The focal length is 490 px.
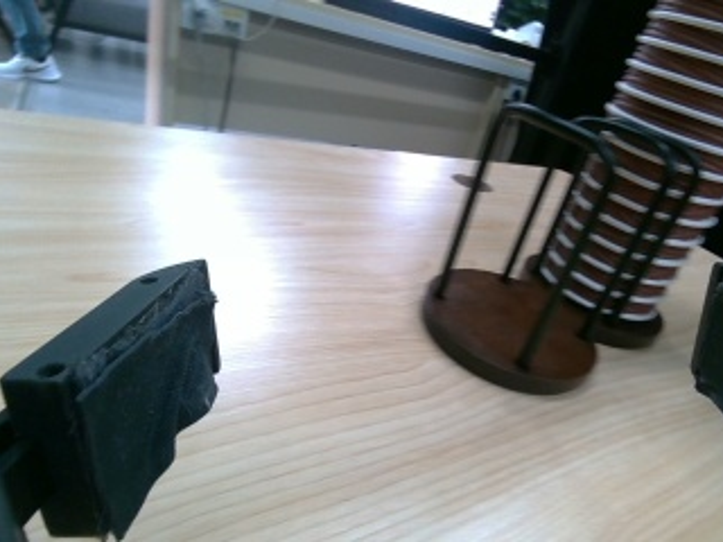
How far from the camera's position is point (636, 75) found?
0.270m

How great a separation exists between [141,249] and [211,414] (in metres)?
0.129

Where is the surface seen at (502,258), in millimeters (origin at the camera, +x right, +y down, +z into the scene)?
(115, -10, 391)

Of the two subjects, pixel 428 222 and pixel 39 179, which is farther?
pixel 428 222

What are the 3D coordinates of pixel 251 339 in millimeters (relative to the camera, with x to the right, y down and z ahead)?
(-52, 33, 240)

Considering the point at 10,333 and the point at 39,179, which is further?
the point at 39,179

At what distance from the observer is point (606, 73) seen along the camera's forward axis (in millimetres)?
1467

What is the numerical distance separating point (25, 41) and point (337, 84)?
195.8 centimetres

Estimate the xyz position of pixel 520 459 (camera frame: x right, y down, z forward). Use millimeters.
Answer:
(70, 82, 208)

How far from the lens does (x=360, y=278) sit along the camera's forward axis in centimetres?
31.1

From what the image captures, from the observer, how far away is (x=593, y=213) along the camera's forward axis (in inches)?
8.00

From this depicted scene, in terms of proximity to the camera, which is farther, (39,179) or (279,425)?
(39,179)

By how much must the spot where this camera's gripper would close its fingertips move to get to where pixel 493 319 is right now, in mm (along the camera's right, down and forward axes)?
(58, 26, 171)

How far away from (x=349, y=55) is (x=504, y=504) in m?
1.616

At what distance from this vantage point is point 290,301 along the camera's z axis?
0.273m

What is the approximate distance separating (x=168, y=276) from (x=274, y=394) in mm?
136

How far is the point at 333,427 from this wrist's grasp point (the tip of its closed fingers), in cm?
11.5

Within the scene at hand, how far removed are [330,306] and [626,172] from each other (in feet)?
0.620

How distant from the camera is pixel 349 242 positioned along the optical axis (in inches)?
13.81

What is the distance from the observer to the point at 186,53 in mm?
1410

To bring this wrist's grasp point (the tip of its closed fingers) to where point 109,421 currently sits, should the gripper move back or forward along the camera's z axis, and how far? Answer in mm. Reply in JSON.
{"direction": "back", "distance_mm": 45}

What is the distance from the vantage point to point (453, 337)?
25.7 centimetres

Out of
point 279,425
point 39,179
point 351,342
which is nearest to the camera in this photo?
point 279,425

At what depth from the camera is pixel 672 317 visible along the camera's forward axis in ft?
1.217

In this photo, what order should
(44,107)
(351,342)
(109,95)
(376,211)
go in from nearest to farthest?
(351,342), (376,211), (44,107), (109,95)

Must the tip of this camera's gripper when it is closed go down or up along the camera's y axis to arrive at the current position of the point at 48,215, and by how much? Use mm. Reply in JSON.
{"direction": "up", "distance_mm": 34}

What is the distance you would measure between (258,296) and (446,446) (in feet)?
0.417
